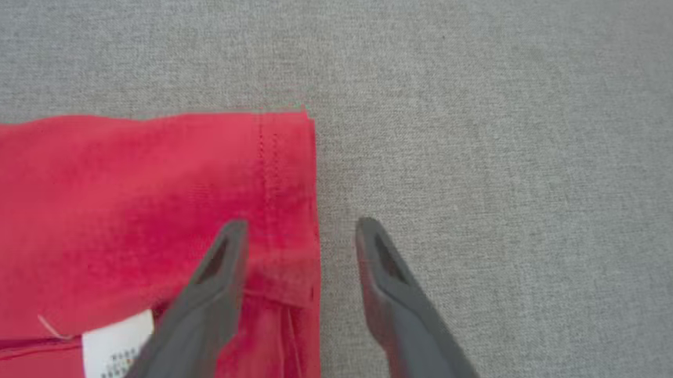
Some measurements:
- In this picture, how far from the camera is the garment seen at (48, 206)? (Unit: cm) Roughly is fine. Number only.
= 13
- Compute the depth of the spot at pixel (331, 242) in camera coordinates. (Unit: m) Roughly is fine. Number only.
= 0.15
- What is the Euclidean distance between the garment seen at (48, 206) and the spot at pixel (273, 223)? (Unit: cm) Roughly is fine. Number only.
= 8
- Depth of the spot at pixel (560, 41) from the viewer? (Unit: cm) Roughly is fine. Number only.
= 20
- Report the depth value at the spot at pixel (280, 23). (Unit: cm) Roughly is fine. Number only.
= 18
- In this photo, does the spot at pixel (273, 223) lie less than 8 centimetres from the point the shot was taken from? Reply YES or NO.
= NO
